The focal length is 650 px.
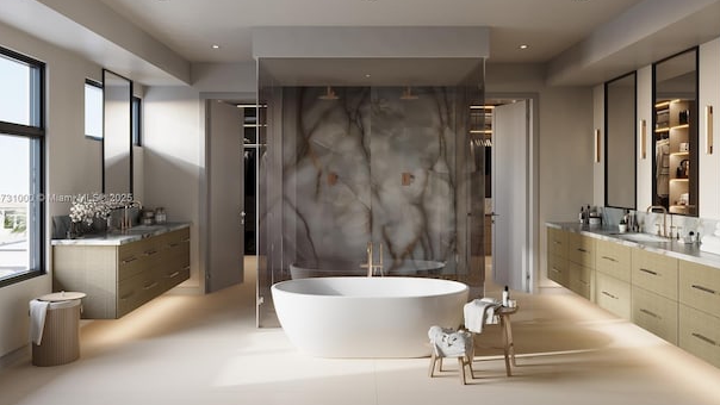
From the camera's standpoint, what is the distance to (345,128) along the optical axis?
562 cm

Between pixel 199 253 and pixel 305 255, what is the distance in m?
2.08

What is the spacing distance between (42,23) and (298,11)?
178cm

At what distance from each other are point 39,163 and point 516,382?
3778mm

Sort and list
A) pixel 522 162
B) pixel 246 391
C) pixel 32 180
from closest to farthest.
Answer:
pixel 246 391, pixel 32 180, pixel 522 162

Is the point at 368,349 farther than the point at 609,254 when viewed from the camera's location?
No

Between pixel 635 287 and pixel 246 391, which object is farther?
pixel 635 287

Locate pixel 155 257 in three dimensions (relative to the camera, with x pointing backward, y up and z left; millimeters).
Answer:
(-5866, -503, 1856)

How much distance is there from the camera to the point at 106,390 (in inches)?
152

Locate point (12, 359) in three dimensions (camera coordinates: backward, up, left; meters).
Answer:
(-4.44, -1.07, 2.38)

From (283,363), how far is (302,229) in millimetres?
1476

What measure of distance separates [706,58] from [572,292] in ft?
9.63

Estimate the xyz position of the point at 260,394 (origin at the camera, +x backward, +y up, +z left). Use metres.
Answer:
(-3.79, -1.13, 0.58)

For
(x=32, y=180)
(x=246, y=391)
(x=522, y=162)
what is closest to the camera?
(x=246, y=391)

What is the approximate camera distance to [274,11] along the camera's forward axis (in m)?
4.93

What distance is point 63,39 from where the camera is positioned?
15.6 ft

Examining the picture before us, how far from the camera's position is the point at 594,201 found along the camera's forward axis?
705 cm

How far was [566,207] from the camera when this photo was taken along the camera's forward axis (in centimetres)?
711

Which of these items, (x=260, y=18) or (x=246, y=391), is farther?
(x=260, y=18)

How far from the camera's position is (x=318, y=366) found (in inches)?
171

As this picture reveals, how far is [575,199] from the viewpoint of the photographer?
23.3 ft

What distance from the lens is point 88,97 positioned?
5.71 meters

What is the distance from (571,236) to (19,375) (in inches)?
189
